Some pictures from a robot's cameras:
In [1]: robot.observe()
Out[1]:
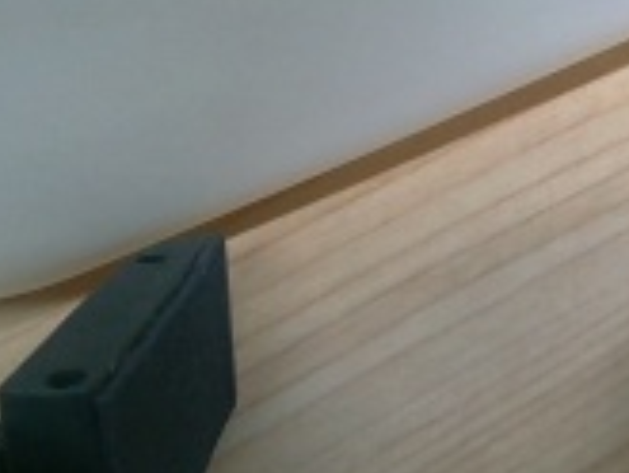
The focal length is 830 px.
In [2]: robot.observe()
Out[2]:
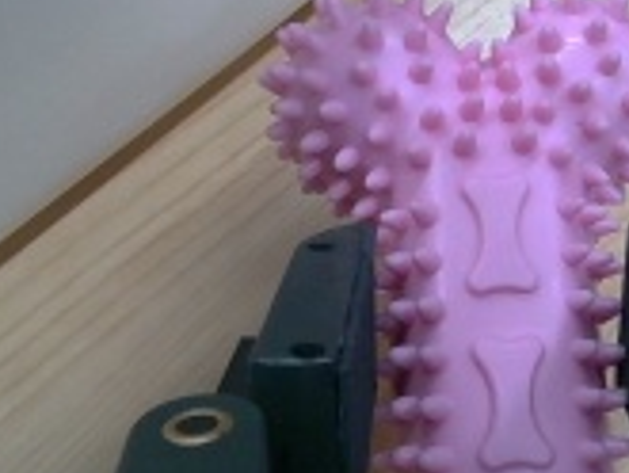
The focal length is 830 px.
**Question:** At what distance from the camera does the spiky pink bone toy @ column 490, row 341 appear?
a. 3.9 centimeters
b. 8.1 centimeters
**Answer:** b. 8.1 centimeters

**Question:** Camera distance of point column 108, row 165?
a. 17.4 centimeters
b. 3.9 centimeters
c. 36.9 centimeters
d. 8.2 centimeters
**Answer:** a. 17.4 centimeters

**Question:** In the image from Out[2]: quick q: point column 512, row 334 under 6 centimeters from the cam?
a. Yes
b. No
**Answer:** b. No

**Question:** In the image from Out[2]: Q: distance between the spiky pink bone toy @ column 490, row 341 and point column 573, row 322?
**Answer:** 1.0 centimeters.

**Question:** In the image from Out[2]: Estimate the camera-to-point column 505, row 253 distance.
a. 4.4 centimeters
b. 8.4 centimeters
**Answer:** b. 8.4 centimeters

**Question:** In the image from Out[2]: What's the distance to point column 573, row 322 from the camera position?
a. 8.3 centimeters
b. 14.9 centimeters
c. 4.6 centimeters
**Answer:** a. 8.3 centimeters

